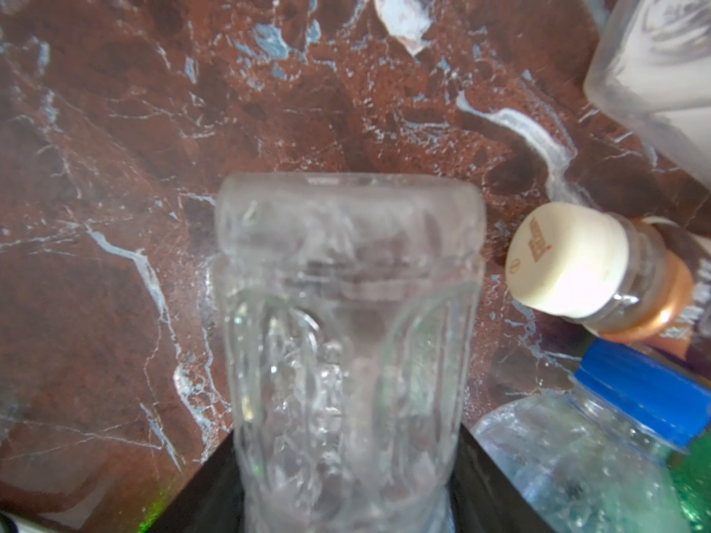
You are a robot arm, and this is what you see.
Distance of the spot at pixel (88,487) from the lens (centimetres)? Just the number.
Answer:
12.4
How far away from the viewer does the spot at pixel (613,503) sit (centimetres)? Just the number.
Answer:
9.0
If you measured straight from the spot at pixel (46,45) to the spot at pixel (117,461) with a ruler, what would you get (centimetres)? Just the number.
Answer:
14.2
what is distance between the spot at pixel (613,503) and the spot at pixel (692,236)
In centimetres, please. Just the number.
Answer:
7.5
Depth estimate for the spot at pixel (637,424), please. In centimetres, please. Just the number.
Answer:
9.5
Find the distance between the spot at pixel (160,189) and the camera. In centimetres, please. Just the number.
Answer:
9.8
Compare the spot at pixel (117,461) with the spot at pixel (46,45): which one is closer to the camera?
Answer:
spot at pixel (46,45)
